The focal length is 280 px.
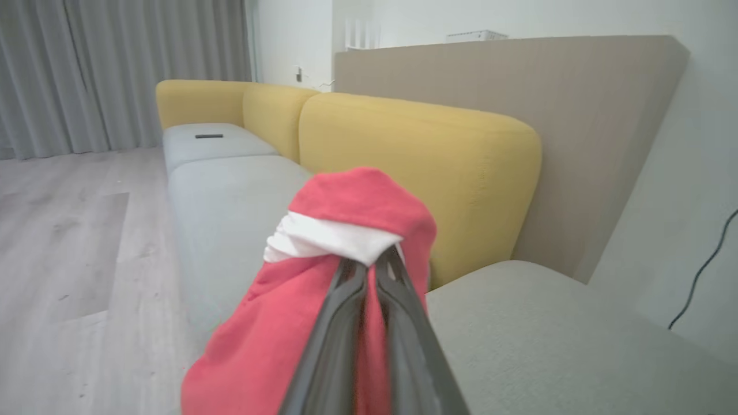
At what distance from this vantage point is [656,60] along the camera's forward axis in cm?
58.0

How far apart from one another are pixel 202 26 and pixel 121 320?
119.33 inches

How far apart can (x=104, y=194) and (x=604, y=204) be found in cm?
251.5

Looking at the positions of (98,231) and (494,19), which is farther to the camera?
(98,231)

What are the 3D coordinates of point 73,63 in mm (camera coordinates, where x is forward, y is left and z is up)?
(2270, 2561, 1358)

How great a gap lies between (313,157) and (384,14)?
38.47 inches

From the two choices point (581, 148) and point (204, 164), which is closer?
point (581, 148)

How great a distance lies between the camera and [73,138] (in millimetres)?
2456

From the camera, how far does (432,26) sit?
1355 mm

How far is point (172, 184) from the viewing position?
44.16 inches

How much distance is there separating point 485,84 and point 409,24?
0.822m

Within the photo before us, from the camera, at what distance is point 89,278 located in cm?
103.2

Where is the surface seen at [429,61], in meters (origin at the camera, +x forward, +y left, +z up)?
(1.098, -0.240, 0.624)

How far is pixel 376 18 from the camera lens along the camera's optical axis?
1.669 m

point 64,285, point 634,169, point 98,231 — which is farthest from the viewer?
point 98,231

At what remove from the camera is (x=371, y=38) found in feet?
5.550

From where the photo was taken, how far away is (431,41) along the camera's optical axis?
1380mm
